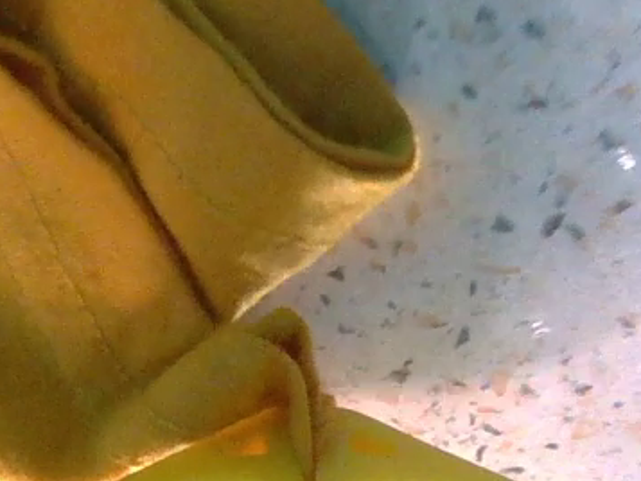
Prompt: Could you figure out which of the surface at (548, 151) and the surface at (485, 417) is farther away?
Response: the surface at (485, 417)

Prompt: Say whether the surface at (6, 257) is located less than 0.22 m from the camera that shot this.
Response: yep

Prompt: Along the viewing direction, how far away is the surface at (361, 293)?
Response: 0.094 m

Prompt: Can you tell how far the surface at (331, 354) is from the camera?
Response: 0.100 m

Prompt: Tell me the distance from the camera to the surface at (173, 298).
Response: 0.091 m

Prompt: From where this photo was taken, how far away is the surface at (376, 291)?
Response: 0.094 m

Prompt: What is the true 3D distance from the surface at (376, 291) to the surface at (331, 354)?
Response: 0.013 m

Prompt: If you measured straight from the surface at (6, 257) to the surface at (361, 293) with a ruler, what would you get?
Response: 0.047 m

